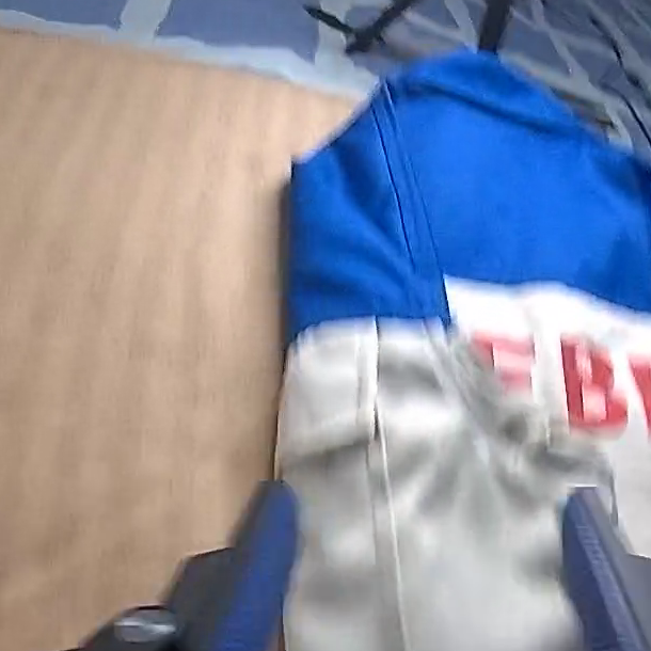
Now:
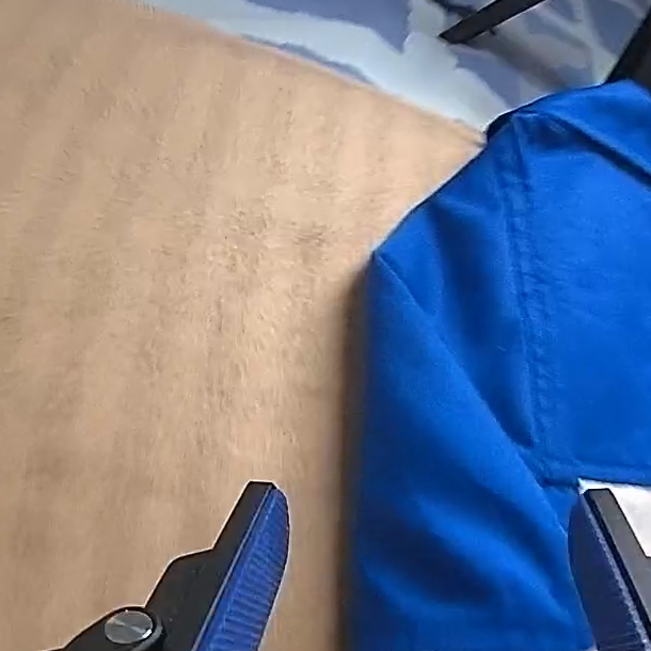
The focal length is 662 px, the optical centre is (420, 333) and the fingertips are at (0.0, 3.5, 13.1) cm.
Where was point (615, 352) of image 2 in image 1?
[478, 224]
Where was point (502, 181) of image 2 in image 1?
[377, 122]
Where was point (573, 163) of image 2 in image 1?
[432, 107]
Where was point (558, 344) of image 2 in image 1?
[430, 221]
